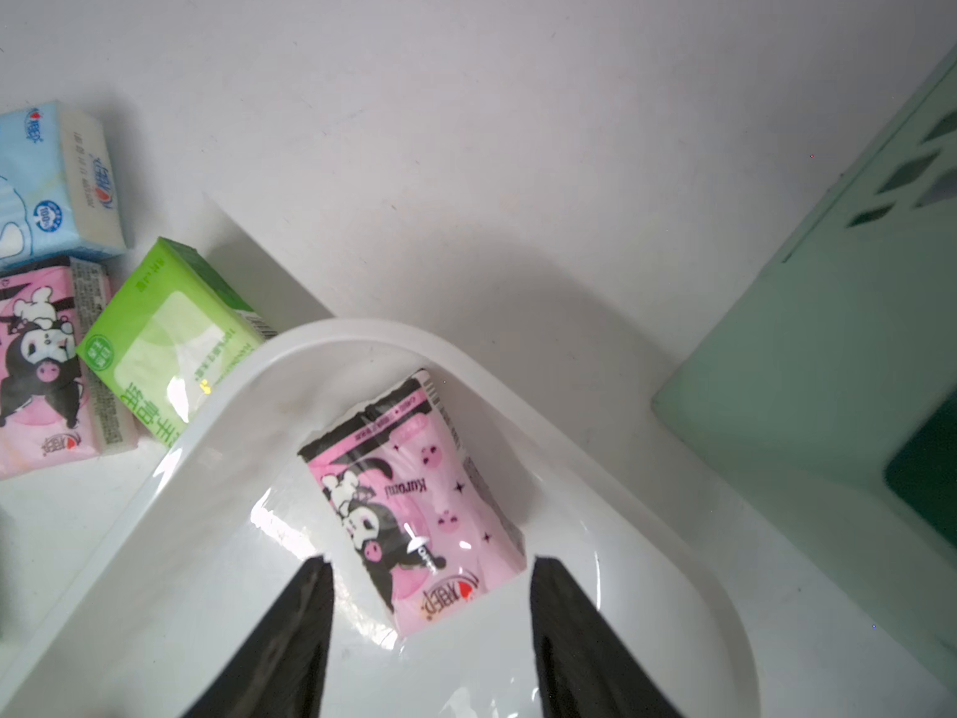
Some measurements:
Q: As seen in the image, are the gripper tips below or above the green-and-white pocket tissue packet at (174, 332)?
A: below
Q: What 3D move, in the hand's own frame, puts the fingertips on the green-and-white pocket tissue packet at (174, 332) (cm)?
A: 8.8 to the left; 2.5 up; 7.1 forward
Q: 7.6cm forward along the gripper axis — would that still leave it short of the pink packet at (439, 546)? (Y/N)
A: N
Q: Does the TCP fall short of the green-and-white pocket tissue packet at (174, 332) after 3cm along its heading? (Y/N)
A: Y
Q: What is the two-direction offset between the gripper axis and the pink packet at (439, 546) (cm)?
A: 0.5 to the right; 2.7 down
